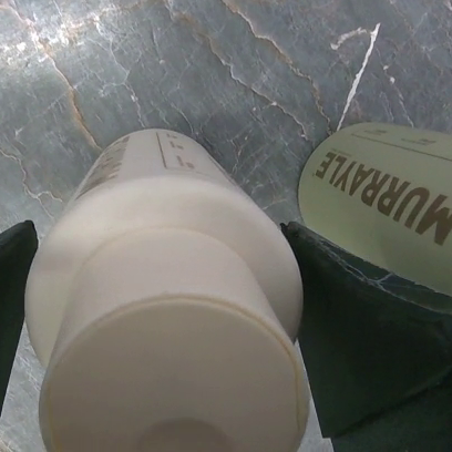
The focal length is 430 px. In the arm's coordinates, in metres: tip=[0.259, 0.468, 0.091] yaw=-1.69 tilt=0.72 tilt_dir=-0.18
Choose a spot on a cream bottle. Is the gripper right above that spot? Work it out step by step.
Cream bottle: pixel (167, 287)
Where the gripper would land: (156, 236)
Offset right in the image ~ -0.001 m
Offset up in the image ~ 0.014 m, ignoring height (the point only appears below the landing spot because of the viewpoint)
Image right, in the arm's axes = (cos(yaw), sin(yaw)) = (cos(-1.69), sin(-1.69)) = (-0.119, -0.993)
Image up, in the arm's axes = (-sin(yaw), cos(yaw)) = (0.993, -0.119)
Move = offset right * image right + offset up * image up = -0.001 * (-0.119, -0.993) + 0.014 * (0.993, -0.119) = (0.014, -0.001) m
New position = tip + move = (0.259, 0.468) + (0.014, -0.001) = (0.273, 0.467) m
Length of the move = sqrt(0.014**2 + (-0.001)**2) = 0.014 m
Lined up (within 0.02 m)? 0.014 < 0.02, so yes
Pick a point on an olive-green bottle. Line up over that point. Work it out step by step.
Olive-green bottle: pixel (411, 208)
Where the gripper would land: (156, 236)
Offset right in the image ~ 0.079 m
Offset up in the image ~ 0.012 m
Image right, in the arm's axes = (cos(yaw), sin(yaw)) = (cos(-1.69), sin(-1.69)) = (-0.119, -0.993)
Image up, in the arm's axes = (-sin(yaw), cos(yaw)) = (0.993, -0.119)
Move = offset right * image right + offset up * image up = 0.079 * (-0.119, -0.993) + 0.012 * (0.993, -0.119) = (0.003, -0.080) m
New position = tip + move = (0.259, 0.468) + (0.003, -0.080) = (0.262, 0.388) m
Length of the move = sqrt(0.003**2 + (-0.080)**2) = 0.080 m
Lined up already (within 0.02 m)? 0.080 >= 0.02, so no
